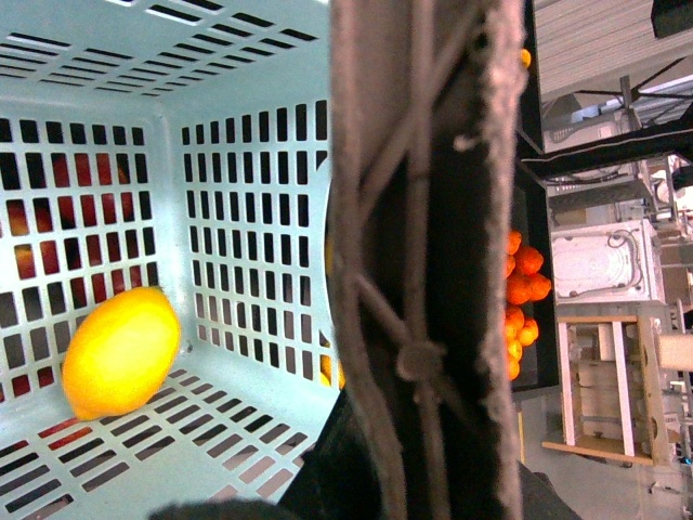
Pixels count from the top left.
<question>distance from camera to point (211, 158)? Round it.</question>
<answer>30 centimeters.</answer>
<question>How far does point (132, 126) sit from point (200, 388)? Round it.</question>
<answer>20 centimeters.</answer>
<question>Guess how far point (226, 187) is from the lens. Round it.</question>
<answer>30 centimeters.</answer>
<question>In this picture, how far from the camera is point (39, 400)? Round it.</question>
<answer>28 centimeters.</answer>
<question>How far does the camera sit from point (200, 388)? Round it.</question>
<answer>32 centimeters.</answer>
